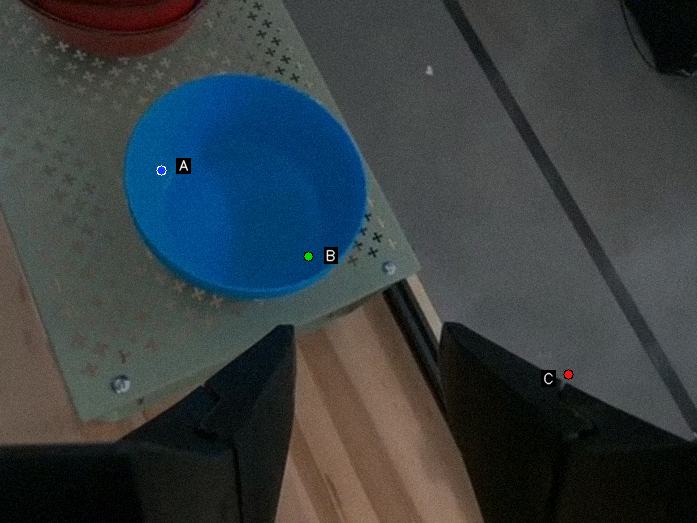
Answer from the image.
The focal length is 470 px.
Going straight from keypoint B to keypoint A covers 3.6 inches.
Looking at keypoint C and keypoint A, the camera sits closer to keypoint A.
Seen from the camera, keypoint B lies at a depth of 10.0 inches.
